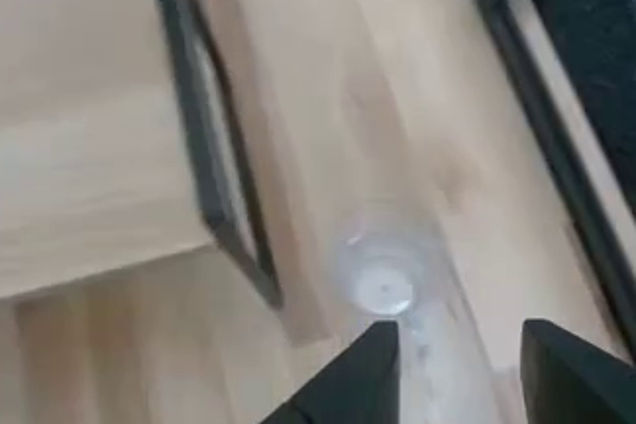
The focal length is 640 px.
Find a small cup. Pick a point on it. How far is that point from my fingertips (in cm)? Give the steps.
Where the fingertips would meet: pixel (460, 340), depth ≈ 10.9 cm
Small cup: pixel (385, 271), depth ≈ 46.0 cm
Forward = object depth - fingertip depth = 46.0 - 10.9 = 35.1 cm
Right of the fingertips ≈ -2.0 cm
Down from the fingertips ≈ 1.0 cm
Straight-line distance = √(forward² + right² + down²) = √(35.1² + (-2.0)² + 1.0²) = 35.2 cm
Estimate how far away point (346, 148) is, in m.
0.493
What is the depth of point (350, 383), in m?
0.078
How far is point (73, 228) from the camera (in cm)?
31.0
